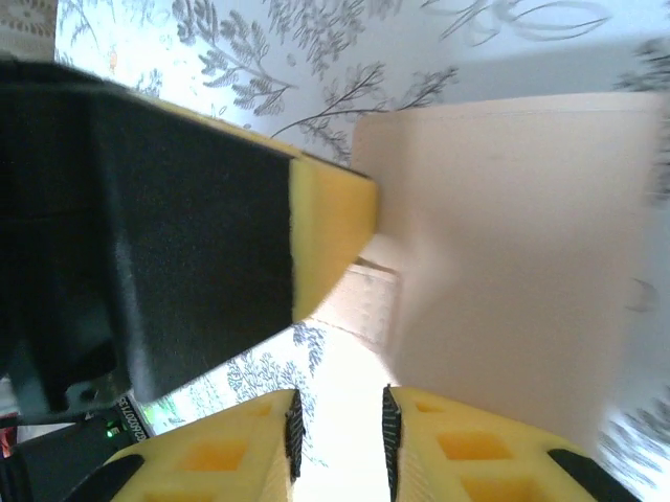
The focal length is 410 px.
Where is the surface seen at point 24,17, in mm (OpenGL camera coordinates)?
(-287, 214, -371)

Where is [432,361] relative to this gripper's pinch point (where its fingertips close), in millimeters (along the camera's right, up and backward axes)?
(29, 1, -35)

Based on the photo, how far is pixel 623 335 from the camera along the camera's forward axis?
9.5cm

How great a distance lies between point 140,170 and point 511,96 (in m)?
0.093

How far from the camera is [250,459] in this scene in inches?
2.45

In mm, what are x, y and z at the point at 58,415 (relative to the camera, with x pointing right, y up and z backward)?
(-54, -32, -77)

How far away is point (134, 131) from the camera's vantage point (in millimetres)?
61

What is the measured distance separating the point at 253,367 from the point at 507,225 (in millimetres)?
137

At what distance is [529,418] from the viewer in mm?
110

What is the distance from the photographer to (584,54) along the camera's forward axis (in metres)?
0.096

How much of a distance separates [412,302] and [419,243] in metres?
0.020

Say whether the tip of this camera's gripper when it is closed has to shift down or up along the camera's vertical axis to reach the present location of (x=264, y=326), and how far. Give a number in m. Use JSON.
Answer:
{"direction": "up", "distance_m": 0.020}

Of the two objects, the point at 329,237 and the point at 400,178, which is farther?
the point at 400,178

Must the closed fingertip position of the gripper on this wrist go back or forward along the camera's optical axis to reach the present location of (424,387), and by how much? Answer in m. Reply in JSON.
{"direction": "forward", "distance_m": 0.038}

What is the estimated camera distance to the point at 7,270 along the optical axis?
2.56 inches

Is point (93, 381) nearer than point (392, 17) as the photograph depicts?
Yes

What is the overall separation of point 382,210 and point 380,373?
0.189 feet

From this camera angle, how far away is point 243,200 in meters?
0.073

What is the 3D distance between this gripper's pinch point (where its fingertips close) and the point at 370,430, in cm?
6.5

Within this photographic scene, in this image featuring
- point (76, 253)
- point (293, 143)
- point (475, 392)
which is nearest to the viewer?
point (76, 253)

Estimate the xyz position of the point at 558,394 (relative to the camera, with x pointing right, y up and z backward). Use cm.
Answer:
(5.7, -3.7, -10.5)

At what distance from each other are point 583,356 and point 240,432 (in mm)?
84

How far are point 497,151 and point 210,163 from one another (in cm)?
7.7

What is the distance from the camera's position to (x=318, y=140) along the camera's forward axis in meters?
0.154

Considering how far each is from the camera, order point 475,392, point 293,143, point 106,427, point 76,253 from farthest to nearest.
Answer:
point 106,427, point 293,143, point 475,392, point 76,253

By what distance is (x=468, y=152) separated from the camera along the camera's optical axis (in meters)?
0.114

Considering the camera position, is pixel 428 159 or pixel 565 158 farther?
pixel 428 159
